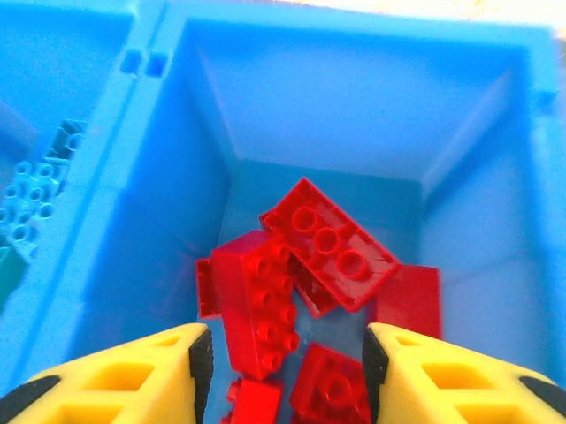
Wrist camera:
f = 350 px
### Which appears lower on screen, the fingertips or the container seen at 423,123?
the fingertips

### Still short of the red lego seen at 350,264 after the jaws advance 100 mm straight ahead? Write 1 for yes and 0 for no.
0

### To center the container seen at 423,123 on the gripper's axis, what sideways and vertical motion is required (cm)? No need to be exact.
right: 7 and up: 4

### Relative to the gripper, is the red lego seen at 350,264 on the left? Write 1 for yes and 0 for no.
0

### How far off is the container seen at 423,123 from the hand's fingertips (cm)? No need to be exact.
13

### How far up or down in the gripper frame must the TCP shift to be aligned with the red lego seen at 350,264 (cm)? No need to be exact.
down: 2

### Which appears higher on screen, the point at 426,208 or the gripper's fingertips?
the point at 426,208

